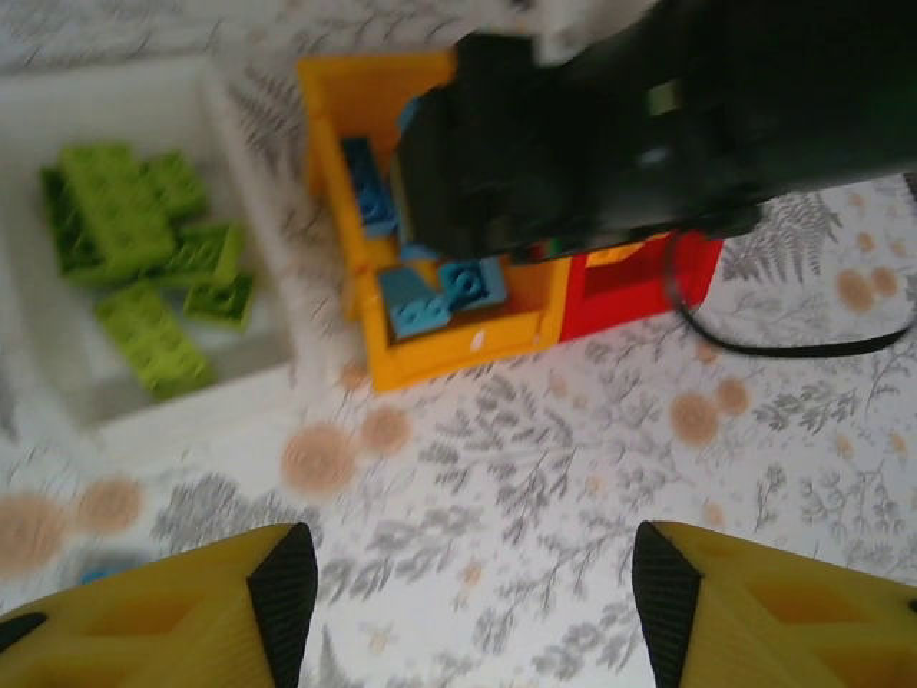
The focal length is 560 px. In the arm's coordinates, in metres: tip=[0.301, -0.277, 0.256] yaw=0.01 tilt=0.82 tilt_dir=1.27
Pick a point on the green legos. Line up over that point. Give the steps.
Green legos: at (113, 218)
Spot straight below the gripper: (340, 535)
Gap right in the picture ≈ -0.125 m
Gap up in the picture ≈ 0.152 m
Picture right, in the arm's axes = (cos(yaw), sin(yaw)) = (cos(0.01), sin(0.01)) = (1.000, 0.010)
Picture up, in the arm's axes = (-sin(yaw), cos(yaw)) = (-0.010, 1.000)
Move = gap right · picture right + gap up · picture up = -0.125 · (1.000, 0.010) + 0.152 · (-0.010, 1.000) = (-0.127, 0.151) m
Target = tip + move = (0.301, -0.277) + (-0.127, 0.151) = (0.174, -0.126) m
Distance to move = √((-0.127)² + 0.151²) = 0.197 m
Lined up already (within 0.02 m)? 0.197 ≥ 0.02, so no
